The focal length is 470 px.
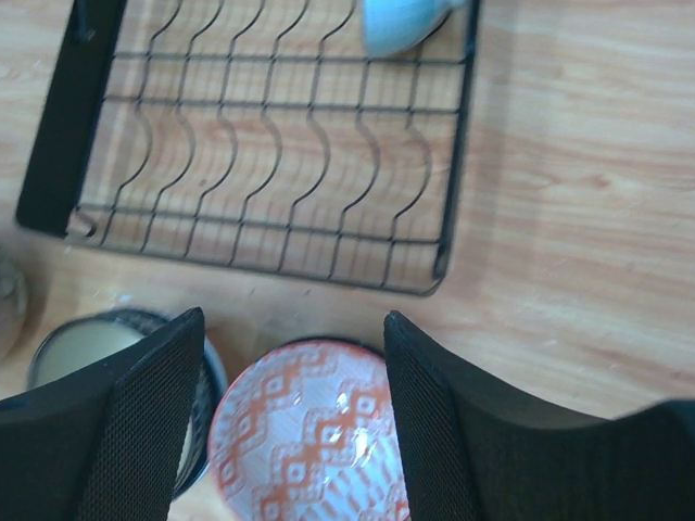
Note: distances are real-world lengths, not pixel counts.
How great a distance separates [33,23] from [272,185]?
0.970ft

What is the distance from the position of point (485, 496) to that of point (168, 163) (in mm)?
363

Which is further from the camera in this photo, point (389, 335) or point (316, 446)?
point (316, 446)

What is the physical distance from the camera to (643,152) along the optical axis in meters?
0.321

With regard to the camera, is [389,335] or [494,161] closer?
[389,335]

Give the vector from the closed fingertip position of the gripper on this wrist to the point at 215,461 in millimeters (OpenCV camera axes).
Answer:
(-52, 88, 93)

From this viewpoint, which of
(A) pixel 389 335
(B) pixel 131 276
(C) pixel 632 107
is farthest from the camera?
(B) pixel 131 276

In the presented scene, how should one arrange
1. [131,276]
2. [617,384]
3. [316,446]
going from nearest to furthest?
[316,446], [617,384], [131,276]

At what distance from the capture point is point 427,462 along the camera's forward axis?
0.094 m

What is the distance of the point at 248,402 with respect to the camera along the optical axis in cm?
24.1

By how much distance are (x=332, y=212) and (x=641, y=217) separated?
202 millimetres

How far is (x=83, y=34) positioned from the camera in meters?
0.342

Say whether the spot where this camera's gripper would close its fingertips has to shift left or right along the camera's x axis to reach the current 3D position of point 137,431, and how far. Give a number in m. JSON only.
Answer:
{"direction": "left", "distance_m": 0.024}

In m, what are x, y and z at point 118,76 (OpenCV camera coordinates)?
(-0.198, -0.160, 0.388)

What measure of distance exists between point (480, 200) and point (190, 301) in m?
0.224

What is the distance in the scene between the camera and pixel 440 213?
332mm

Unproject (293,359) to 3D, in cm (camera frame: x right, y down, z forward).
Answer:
(-2.8, 5.1, 24.1)

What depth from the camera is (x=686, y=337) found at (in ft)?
0.984

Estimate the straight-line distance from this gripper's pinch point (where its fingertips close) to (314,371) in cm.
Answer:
10.3

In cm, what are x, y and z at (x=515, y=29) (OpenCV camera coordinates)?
(12.1, -16.8, 34.6)

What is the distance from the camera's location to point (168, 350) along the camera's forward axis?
109 mm

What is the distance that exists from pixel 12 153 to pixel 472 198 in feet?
1.294

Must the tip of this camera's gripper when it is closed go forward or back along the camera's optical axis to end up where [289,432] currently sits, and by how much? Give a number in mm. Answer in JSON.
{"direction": "forward", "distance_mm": 98}

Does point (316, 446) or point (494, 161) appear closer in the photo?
point (316, 446)

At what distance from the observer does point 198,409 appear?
0.782 ft

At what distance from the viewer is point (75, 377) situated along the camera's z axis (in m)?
0.084

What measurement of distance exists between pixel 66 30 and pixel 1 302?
0.208 meters
